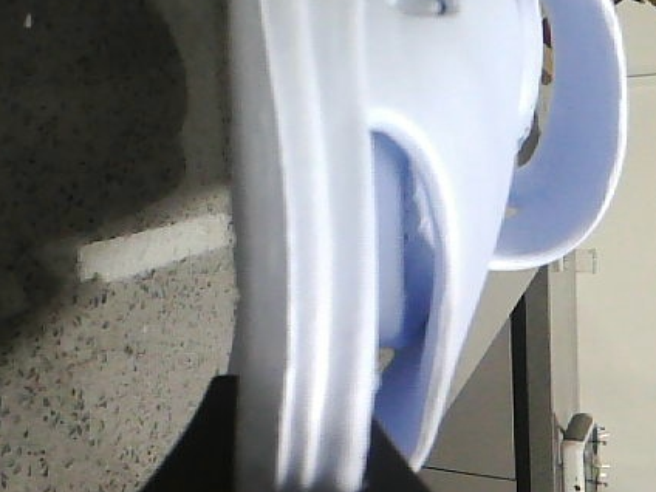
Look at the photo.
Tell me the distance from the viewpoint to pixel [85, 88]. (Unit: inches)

8.4 inches

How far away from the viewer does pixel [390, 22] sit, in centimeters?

10.1 centimeters

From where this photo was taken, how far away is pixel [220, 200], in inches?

11.3 inches

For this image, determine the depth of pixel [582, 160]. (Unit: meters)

0.209 meters

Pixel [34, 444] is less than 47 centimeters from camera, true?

yes

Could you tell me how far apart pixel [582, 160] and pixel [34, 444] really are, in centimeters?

16.3 centimeters

